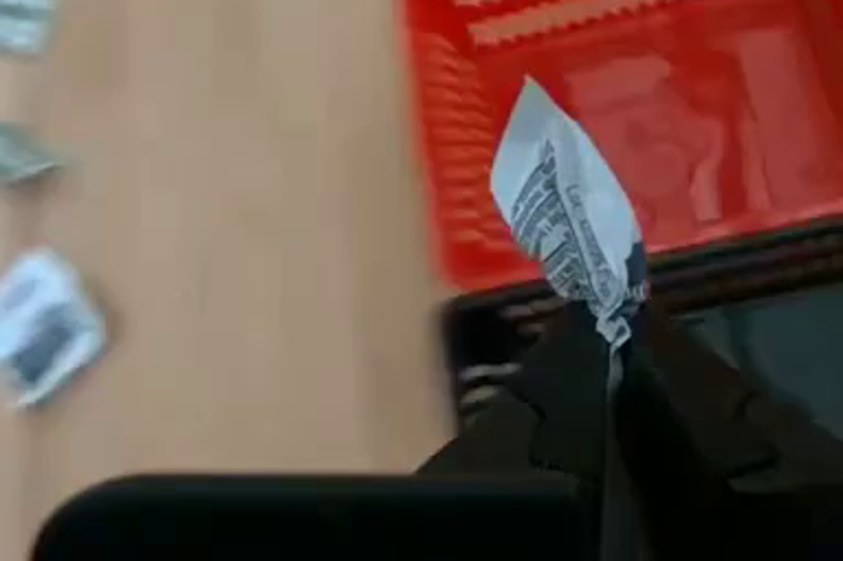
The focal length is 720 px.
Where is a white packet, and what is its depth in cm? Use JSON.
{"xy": [560, 196], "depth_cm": 9.9}
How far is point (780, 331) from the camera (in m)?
0.240
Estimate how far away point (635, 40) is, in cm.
27.3
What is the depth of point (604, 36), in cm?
27.6
